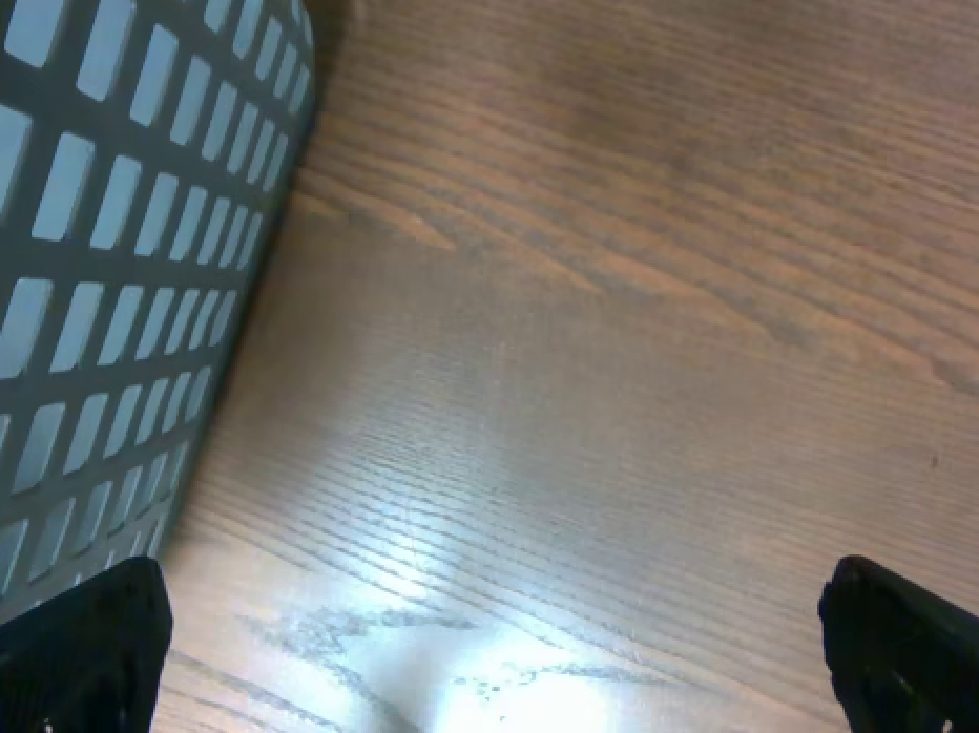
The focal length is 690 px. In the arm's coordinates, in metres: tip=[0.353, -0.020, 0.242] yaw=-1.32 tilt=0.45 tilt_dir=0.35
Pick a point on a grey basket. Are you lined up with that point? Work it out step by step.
Grey basket: at (59, 116)
Going straight down, the gripper lands at: (509, 419)
Gap right in the picture ≈ -0.103 m
Gap up in the picture ≈ 0.088 m
Picture right, in the arm's axes = (cos(yaw), sin(yaw)) = (cos(-1.32), sin(-1.32)) = (0.248, -0.969)
Picture up, in the arm's axes = (-sin(yaw), cos(yaw)) = (0.969, 0.248)
Move = gap right × picture right + gap up × picture up = -0.103 × (0.248, -0.969) + 0.088 × (0.969, 0.248) = (0.060, 0.122) m
New position = tip + move = (0.353, -0.020) + (0.060, 0.122) = (0.413, 0.102) m
Distance to move = √(0.060² + 0.122²) = 0.136 m
Lined up (within 0.02 m)? 0.136 ≥ 0.02, so no
